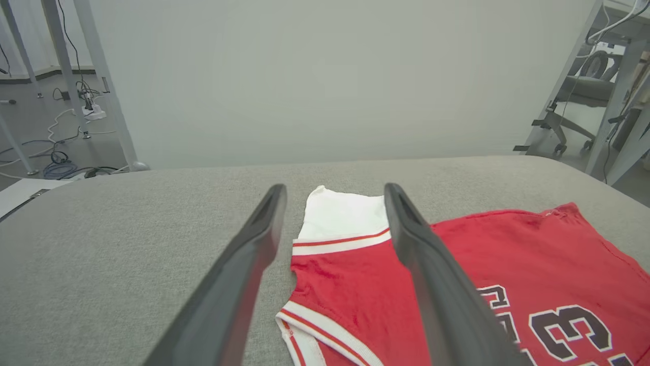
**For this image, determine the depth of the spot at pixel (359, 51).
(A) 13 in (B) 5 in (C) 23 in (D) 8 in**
C

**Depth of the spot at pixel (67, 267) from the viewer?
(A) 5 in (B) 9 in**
B

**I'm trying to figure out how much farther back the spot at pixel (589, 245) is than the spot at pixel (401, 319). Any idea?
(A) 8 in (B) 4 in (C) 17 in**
B

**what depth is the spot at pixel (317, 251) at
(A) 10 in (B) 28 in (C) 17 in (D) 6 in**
A

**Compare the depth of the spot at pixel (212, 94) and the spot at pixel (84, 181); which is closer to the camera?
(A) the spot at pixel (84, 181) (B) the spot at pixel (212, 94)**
A

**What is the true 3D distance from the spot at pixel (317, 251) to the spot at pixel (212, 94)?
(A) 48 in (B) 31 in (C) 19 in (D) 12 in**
C

